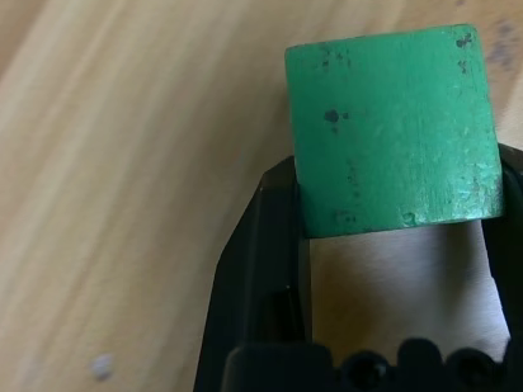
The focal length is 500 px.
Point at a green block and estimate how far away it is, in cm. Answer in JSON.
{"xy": [394, 121], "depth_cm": 10.2}
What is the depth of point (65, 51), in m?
0.15
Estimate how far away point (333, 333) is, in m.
0.13
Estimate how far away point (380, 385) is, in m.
0.06
